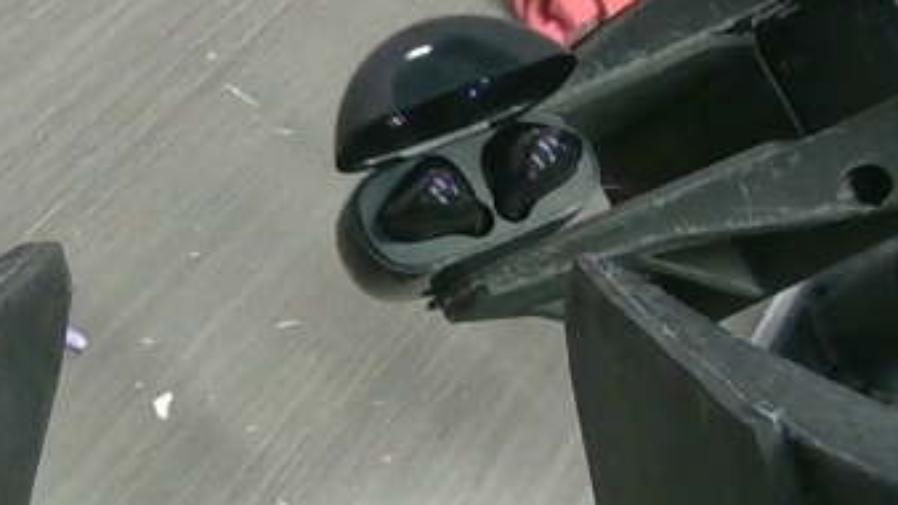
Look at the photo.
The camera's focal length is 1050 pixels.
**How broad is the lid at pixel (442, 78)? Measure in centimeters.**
1.9 centimeters

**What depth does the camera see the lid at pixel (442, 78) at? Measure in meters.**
0.170 meters

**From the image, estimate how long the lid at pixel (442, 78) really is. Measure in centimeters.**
3.9 centimeters

